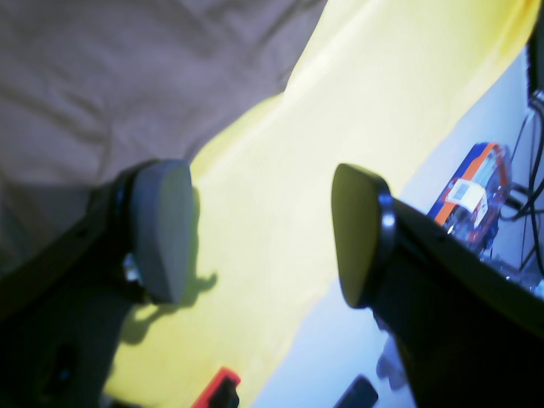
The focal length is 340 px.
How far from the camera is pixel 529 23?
0.49 m

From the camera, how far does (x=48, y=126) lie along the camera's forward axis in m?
0.18

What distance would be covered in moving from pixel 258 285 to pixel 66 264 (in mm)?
264

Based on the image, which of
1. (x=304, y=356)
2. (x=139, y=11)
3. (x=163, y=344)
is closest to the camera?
(x=139, y=11)

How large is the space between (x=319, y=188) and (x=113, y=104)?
0.20 m

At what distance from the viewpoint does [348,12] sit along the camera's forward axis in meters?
0.28

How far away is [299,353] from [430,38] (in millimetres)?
367

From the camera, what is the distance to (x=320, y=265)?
363 millimetres

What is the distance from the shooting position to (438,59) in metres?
0.38

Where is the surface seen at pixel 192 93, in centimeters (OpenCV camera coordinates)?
(-5.5, -7.5, 22.9)

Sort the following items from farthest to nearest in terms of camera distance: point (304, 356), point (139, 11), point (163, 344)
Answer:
1. point (304, 356)
2. point (163, 344)
3. point (139, 11)

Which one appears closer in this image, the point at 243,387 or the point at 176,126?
the point at 176,126

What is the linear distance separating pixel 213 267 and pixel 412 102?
28.0 centimetres

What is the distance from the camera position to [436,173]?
18.08 inches

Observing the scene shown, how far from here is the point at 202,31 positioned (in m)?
0.22

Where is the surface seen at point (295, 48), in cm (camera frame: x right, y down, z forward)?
(1.8, -12.2, 26.6)

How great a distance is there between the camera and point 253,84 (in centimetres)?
25.5

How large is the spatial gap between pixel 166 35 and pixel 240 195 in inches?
5.10

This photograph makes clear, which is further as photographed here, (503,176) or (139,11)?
(503,176)

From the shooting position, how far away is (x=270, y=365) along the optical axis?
14.08 inches

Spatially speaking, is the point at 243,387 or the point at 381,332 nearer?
the point at 243,387

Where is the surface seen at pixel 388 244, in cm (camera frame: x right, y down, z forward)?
(2.8, 1.0, 8.3)

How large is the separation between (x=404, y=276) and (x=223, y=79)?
0.662ft
